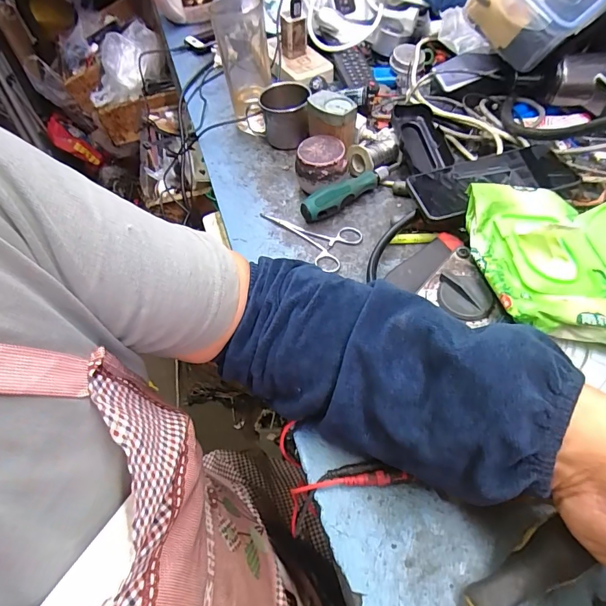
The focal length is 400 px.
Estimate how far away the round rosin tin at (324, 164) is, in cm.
49.0
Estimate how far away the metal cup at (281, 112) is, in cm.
56.2
